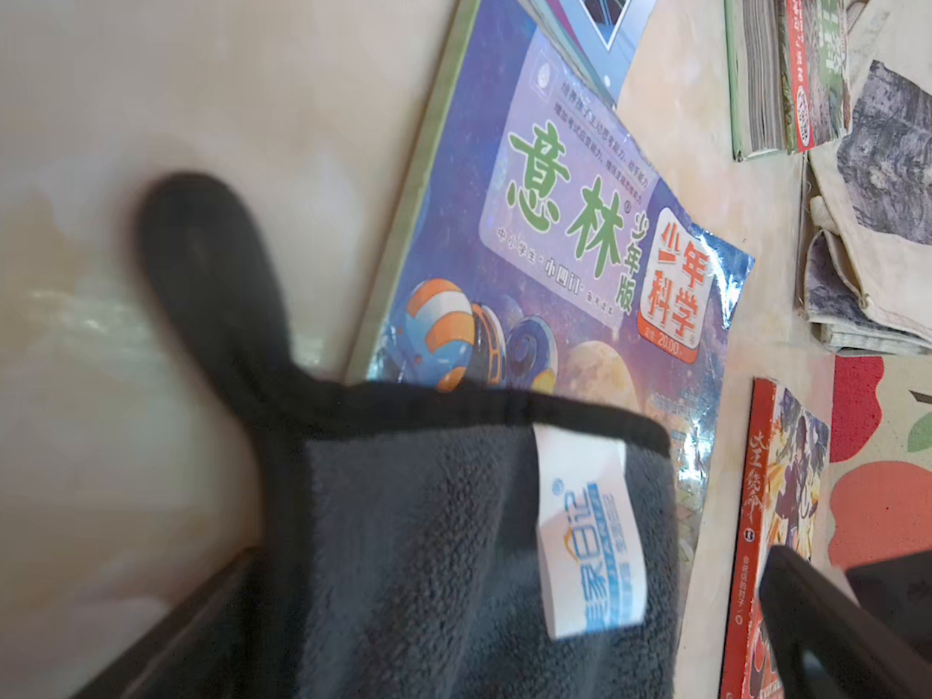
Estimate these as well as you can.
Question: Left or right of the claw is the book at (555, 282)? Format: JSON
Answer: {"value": "right"}

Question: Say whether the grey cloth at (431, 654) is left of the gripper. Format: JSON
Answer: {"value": true}

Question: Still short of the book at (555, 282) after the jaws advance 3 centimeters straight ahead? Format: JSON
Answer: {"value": true}

